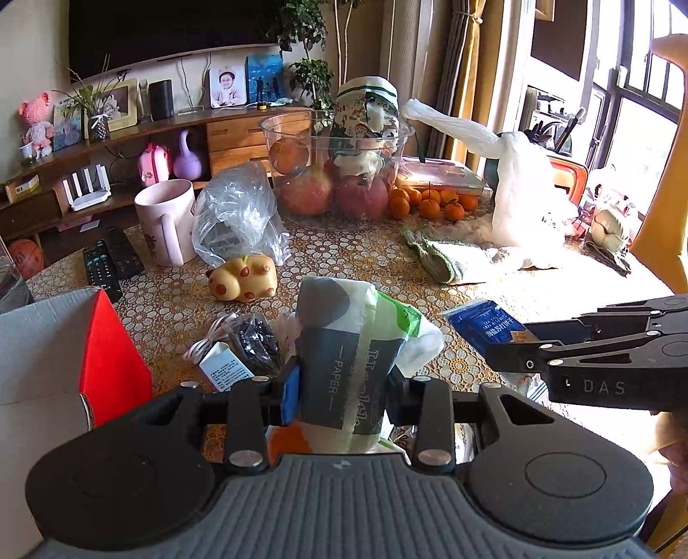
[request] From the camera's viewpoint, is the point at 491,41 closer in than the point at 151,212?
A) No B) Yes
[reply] A
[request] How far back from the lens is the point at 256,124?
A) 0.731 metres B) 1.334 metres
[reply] B
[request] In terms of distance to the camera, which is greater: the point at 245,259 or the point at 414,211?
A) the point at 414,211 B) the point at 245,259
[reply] A
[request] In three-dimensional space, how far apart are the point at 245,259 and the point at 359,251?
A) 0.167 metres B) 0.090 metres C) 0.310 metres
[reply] A
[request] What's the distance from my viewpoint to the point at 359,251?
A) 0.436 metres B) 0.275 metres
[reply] A
